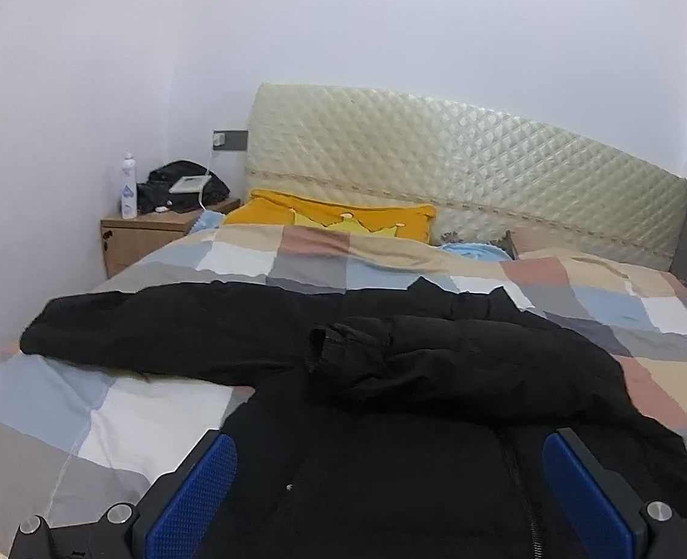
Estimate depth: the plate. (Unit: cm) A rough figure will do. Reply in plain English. This photo doesn't show any plate.
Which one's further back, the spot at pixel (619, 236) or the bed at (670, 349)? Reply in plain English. Out of the spot at pixel (619, 236) and the bed at (670, 349), the one further from the camera is the spot at pixel (619, 236).
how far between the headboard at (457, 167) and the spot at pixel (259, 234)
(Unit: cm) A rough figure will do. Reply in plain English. The headboard at (457, 167) and the spot at pixel (259, 234) sit about 69 centimeters from each other.
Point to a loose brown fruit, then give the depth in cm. I don't see any loose brown fruit in this image.
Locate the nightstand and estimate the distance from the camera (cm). (154, 240), 112 centimeters
